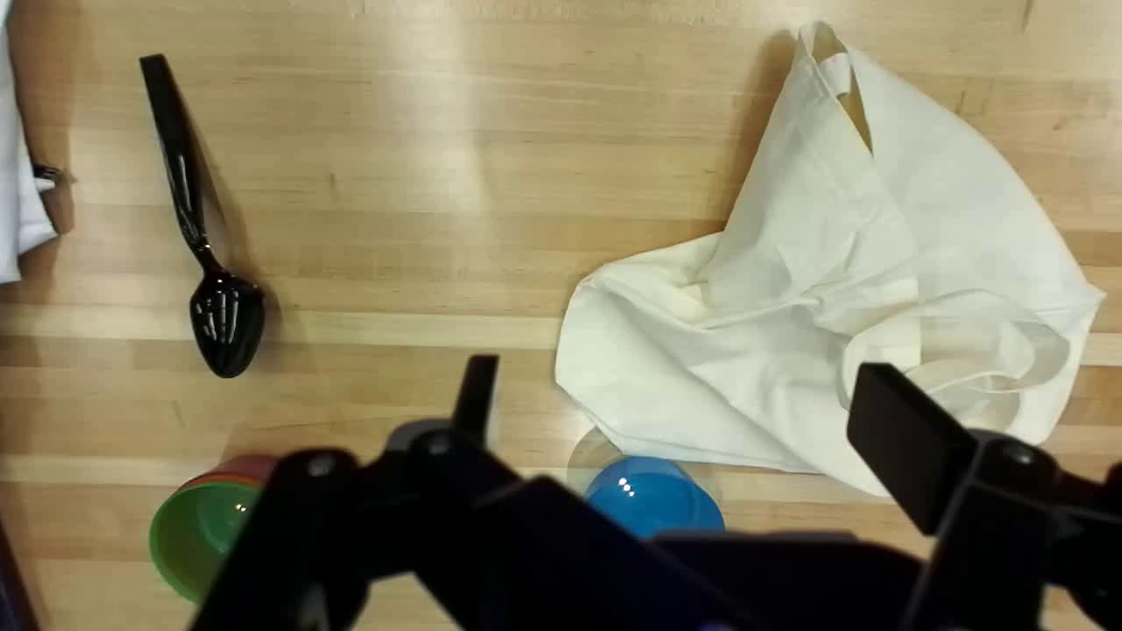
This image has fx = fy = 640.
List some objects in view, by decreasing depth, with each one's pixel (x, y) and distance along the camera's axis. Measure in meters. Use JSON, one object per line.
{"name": "green bowl", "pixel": [193, 532], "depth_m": 0.528}
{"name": "blue bowl", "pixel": [648, 497], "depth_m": 0.517}
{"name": "black plastic spoon", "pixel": [226, 310], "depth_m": 0.461}
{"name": "white cloth", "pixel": [869, 221], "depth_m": 0.396}

